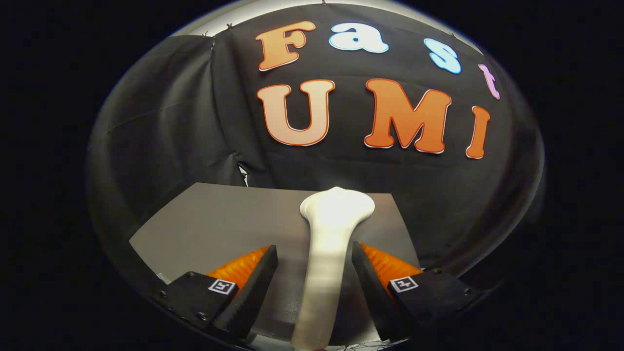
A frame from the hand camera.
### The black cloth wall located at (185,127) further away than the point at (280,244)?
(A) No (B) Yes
(B)

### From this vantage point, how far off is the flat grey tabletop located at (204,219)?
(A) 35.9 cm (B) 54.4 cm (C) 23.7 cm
(C)

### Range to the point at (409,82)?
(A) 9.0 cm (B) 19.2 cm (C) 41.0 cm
(C)

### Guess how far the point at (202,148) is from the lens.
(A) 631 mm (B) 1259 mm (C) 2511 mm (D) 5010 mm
(A)

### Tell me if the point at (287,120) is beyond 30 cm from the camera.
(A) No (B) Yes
(B)

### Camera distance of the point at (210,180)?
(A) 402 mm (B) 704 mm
(B)

